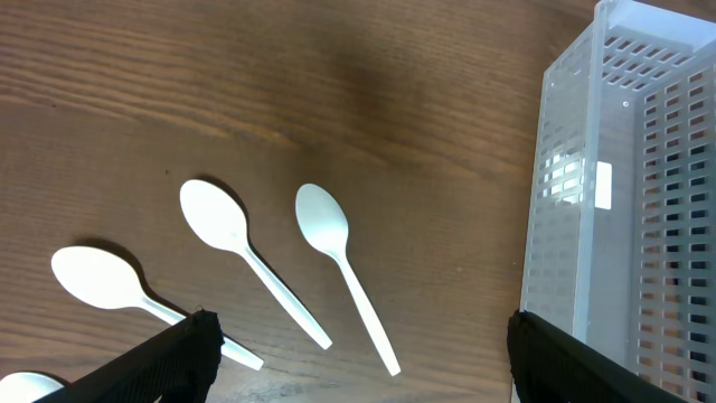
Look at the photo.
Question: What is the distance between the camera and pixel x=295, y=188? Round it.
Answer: About 12 inches from the camera.

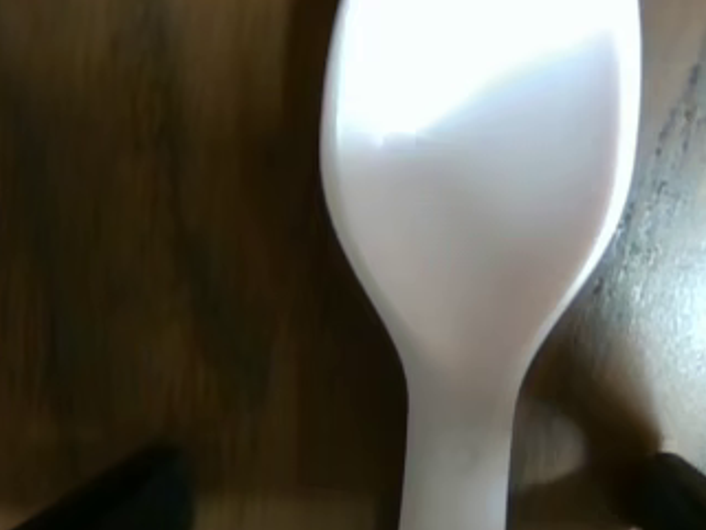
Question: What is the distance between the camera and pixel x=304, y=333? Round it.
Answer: About 4 inches from the camera.

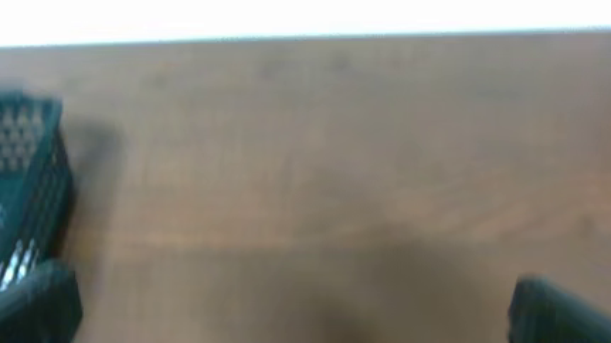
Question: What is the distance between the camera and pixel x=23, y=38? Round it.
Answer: About 23 inches from the camera.

